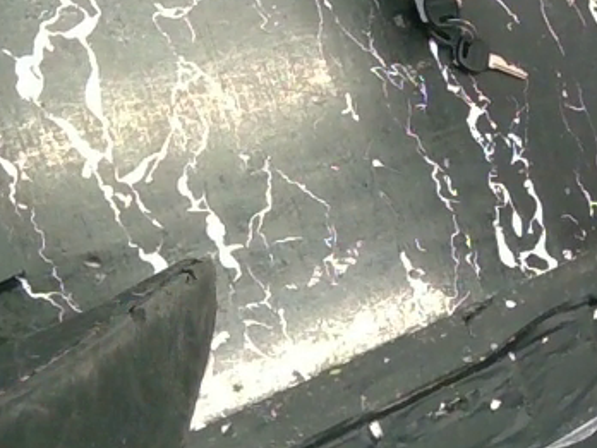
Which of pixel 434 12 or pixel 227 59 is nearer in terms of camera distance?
pixel 227 59

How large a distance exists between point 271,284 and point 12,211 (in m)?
0.125

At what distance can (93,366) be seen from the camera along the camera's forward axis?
106 mm

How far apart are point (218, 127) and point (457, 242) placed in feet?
0.498

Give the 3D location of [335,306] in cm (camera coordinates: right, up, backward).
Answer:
(2.2, -4.4, -40.8)

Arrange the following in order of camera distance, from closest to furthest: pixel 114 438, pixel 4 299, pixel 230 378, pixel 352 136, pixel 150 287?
1. pixel 114 438
2. pixel 150 287
3. pixel 4 299
4. pixel 230 378
5. pixel 352 136

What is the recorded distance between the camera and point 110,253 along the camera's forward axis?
0.377 m

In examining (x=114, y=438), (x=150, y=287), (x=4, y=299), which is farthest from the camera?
(x=4, y=299)

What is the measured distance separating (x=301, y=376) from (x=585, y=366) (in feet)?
0.623

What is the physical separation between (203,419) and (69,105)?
165 mm

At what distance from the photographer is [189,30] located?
1.299 ft

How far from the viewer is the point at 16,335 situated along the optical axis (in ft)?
1.190

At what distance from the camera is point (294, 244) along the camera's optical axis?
1.323 ft

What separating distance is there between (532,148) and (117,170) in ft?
0.808

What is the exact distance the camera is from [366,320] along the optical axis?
41.2cm

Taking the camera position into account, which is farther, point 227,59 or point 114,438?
point 227,59

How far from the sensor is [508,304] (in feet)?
1.452

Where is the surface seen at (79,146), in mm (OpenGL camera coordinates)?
(-101, 37, -377)

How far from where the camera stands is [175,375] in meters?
0.136

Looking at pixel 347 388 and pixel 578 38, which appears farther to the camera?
pixel 578 38

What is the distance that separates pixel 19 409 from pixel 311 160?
1.077ft

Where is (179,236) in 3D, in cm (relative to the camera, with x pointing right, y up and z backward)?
(-5.7, -0.6, -38.7)

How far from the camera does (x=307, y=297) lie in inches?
15.91
